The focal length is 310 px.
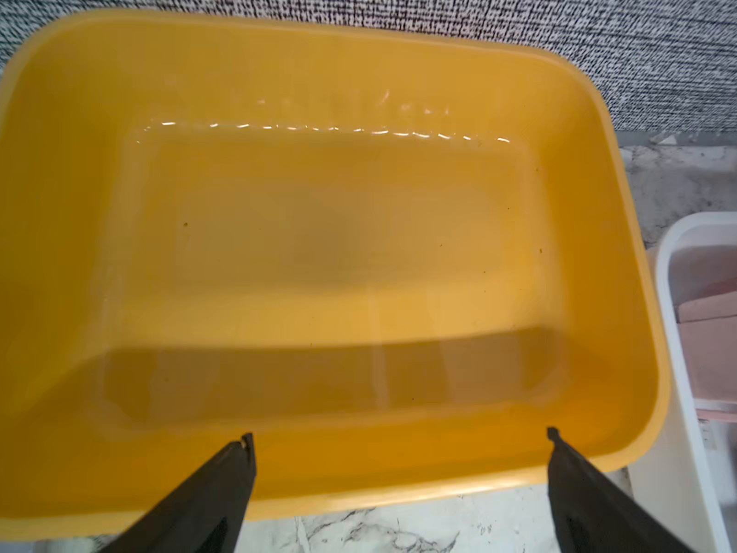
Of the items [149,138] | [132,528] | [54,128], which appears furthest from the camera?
[149,138]

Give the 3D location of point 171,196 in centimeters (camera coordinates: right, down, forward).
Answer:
(-13.7, -5.2, 22.9)

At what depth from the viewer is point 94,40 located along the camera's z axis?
0.633 ft

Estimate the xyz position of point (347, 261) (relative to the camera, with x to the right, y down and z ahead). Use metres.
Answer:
(-0.014, -0.010, 0.224)

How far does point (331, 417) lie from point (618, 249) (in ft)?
0.67

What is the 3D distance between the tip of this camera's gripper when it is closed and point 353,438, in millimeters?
105

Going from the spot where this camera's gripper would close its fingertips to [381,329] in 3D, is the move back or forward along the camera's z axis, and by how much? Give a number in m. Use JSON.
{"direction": "forward", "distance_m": 0.122}

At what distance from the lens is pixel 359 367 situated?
210 mm

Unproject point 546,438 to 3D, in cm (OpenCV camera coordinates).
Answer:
(10.2, 8.7, 16.8)

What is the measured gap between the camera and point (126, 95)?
0.715 ft

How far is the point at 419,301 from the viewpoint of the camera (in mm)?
222

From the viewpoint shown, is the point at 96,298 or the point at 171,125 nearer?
the point at 96,298

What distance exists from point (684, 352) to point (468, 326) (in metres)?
0.15

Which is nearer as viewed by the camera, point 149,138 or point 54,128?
point 54,128

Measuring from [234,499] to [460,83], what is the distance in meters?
0.26

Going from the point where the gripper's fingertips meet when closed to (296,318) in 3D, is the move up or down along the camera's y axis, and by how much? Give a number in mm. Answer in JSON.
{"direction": "up", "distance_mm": 25}

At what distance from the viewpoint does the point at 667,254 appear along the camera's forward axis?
0.17 m

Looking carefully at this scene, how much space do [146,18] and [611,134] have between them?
0.949ft

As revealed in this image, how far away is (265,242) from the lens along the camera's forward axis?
224 millimetres

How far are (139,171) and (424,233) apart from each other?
0.673 feet

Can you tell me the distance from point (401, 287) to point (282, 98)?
0.16 meters

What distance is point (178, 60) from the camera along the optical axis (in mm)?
210

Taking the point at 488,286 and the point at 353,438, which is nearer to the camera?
the point at 353,438

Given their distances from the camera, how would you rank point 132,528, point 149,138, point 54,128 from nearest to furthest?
point 132,528
point 54,128
point 149,138

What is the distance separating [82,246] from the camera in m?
0.20

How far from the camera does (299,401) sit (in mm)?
203

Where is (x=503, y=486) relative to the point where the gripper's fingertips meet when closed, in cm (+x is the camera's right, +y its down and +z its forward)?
(5.5, 4.0, 4.3)
